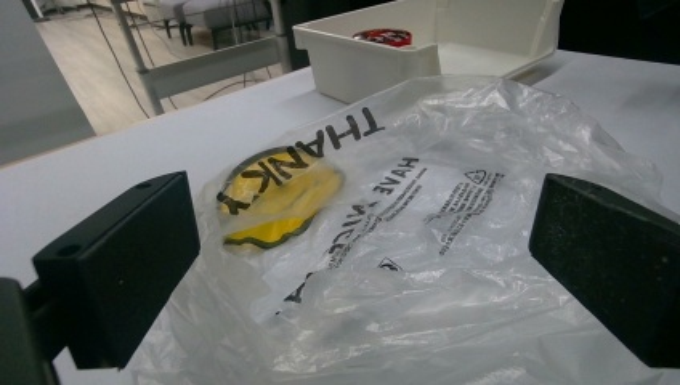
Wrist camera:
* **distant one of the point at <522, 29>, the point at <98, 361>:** The point at <522, 29>
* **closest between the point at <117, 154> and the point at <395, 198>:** The point at <395, 198>
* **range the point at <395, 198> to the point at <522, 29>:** 37 cm
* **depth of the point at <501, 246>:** 21 cm
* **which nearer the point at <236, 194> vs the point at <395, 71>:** The point at <236, 194>
